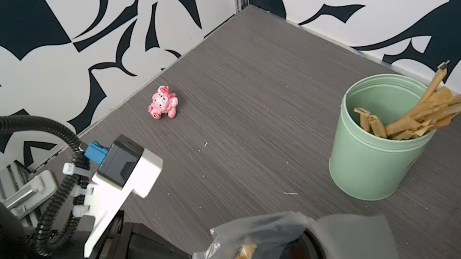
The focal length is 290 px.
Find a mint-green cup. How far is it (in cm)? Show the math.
Position in the image: (369, 164)
Endpoints: (370, 200), (397, 74)
Size in pixels = sqrt((397 - 370)^2 + (200 - 74)^2) = 129 px
Real size ≈ 17.7 cm
Distance from the camera = focal length * real size / size in pixels = 290 * 17.7 / 129 = 39.8 cm
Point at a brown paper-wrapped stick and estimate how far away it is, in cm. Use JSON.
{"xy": [378, 128], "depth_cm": 32.8}
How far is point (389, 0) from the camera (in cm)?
54.5
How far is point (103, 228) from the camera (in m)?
0.237
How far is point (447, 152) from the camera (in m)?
0.467
